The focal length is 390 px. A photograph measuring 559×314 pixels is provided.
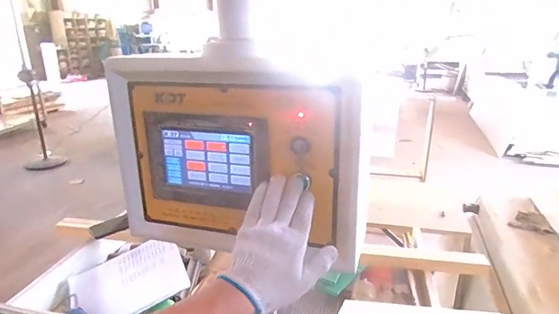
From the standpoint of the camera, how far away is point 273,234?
1.611 feet

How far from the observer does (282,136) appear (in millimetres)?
571

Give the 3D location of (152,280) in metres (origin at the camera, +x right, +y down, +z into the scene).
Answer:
(-0.345, 0.337, 1.068)

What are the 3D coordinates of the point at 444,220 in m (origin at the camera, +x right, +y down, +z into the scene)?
(0.568, 0.218, 1.355)

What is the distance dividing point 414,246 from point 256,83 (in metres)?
0.87

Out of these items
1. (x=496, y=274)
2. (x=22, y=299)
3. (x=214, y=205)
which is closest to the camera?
(x=214, y=205)

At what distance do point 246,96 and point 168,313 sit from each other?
0.32 metres

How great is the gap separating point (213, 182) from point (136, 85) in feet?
0.67

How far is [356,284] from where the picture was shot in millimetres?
1044

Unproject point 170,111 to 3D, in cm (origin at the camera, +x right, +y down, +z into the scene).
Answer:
(-17.4, -7.2, 62.6)

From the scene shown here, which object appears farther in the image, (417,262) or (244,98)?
(417,262)

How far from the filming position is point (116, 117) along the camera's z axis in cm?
66.1

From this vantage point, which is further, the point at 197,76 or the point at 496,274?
the point at 496,274

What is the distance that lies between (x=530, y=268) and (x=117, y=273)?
113.3 centimetres

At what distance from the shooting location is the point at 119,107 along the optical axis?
0.65 m

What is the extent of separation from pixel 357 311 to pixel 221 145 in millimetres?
526

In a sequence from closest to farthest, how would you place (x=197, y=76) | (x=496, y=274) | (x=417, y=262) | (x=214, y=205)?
1. (x=197, y=76)
2. (x=214, y=205)
3. (x=417, y=262)
4. (x=496, y=274)

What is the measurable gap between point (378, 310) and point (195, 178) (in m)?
0.54

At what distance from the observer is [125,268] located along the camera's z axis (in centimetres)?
107.4

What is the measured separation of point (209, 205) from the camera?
0.65 meters

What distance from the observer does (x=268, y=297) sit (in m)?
0.46

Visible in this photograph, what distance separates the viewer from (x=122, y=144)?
667 mm

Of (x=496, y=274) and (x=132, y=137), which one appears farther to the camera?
(x=496, y=274)
